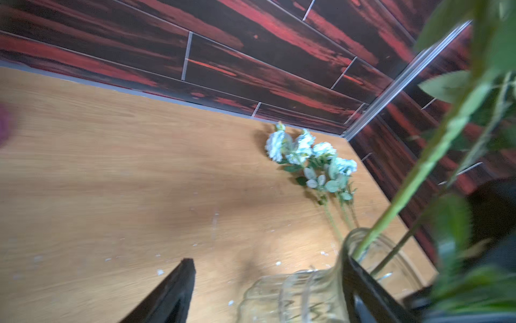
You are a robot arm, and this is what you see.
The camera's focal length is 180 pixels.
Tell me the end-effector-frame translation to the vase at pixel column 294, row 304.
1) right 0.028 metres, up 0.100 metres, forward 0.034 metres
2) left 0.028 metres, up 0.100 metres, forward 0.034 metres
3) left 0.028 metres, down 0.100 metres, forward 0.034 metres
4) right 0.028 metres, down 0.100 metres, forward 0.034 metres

4

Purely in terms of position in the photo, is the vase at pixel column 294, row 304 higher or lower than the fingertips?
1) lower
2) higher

1

